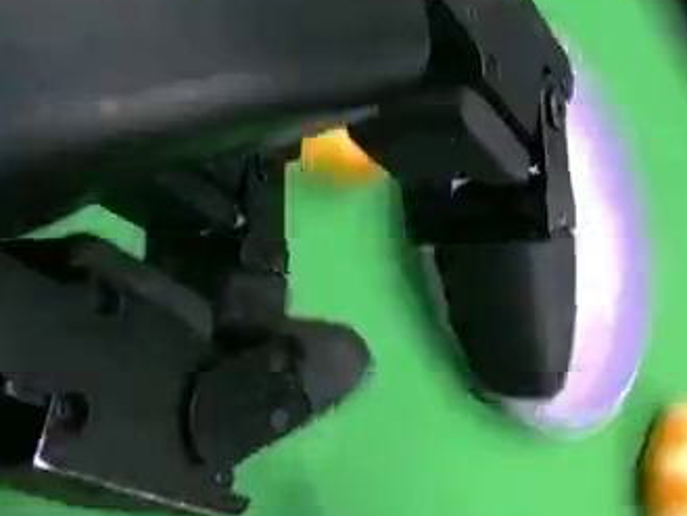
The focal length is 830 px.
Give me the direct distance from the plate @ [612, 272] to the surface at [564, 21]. About 0.161 metres
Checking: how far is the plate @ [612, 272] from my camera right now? About 0.455 metres
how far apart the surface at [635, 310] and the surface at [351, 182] About 0.205 metres
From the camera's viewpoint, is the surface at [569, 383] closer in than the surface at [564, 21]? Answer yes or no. Yes
